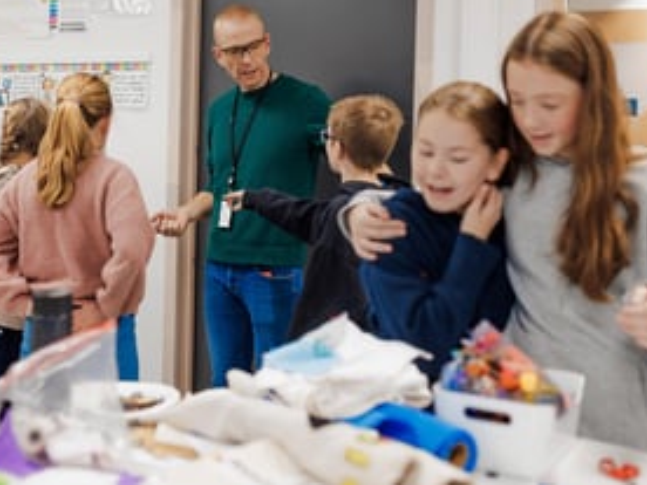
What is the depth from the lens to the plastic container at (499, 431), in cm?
117.8
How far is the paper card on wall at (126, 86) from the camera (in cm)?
362.5
